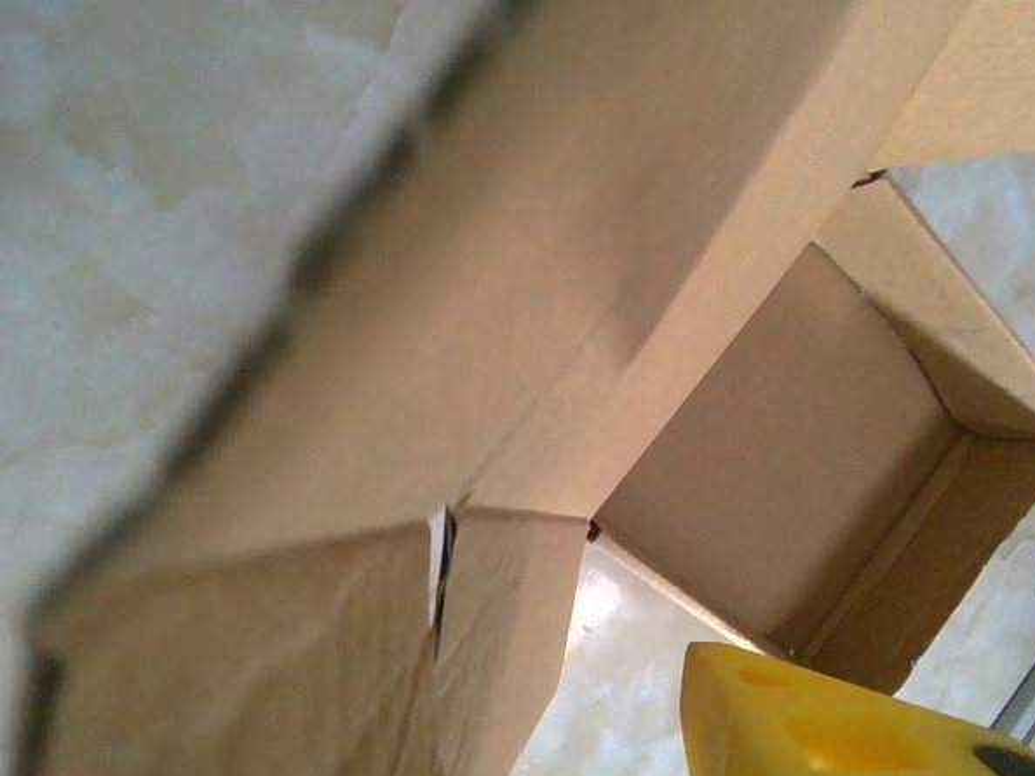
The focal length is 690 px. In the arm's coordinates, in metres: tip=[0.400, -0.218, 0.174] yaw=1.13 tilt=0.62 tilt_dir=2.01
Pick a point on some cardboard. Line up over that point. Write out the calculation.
Cardboard: pixel (833, 483)
Spot straight below the gripper: (364, 525)
Offset right in the image ≈ 0.206 m
Offset up in the image ≈ 0.010 m
Image right, in the arm's axes = (cos(yaw), sin(yaw)) = (cos(1.13), sin(1.13)) = (0.427, 0.904)
Image up, in the arm's axes = (-sin(yaw), cos(yaw)) = (-0.904, 0.427)
Move = offset right × image right + offset up × image up = 0.206 × (0.427, 0.904) + 0.010 × (-0.904, 0.427) = (0.079, 0.190) m
New position = tip + move = (0.400, -0.218) + (0.079, 0.190) = (0.479, -0.028) m
Length of the move = √(0.079² + 0.190²) = 0.206 m
Lined up to begin with (within 0.02 m)? 0.206 ≥ 0.02, so no
